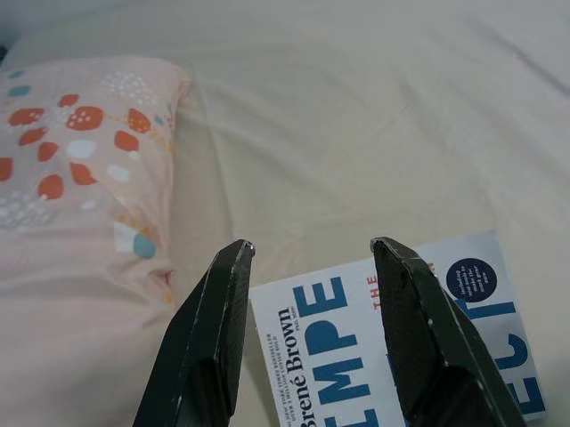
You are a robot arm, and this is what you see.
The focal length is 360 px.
The book located at 356,345: less than 10 centimetres from camera? No
The spot at 377,37: less than 30 centimetres from camera? No
The spot at 469,135: less than 100 centimetres from camera? Yes
The spot at 451,38: less than 30 centimetres from camera? No
The spot at 358,327: less than 10 centimetres from camera? No
The spot at 179,145: less than 120 centimetres from camera? Yes
the spot at 309,410 further than 10 centimetres from cam Yes
Give the depth of the spot at 15,124 relative to the camera. (in centimeters) Approx. 35.9 centimetres
